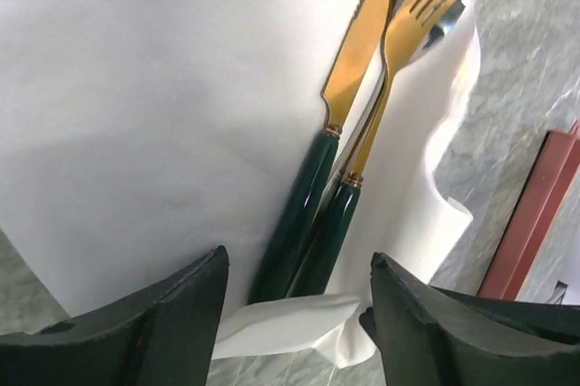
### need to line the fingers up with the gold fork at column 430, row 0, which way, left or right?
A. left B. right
B

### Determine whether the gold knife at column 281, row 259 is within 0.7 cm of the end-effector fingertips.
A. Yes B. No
B

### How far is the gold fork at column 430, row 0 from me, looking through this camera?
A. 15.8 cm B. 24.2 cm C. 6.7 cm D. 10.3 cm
A

